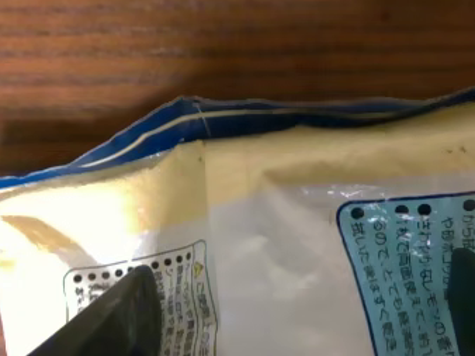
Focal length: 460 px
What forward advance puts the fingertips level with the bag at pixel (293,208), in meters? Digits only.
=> 0.010
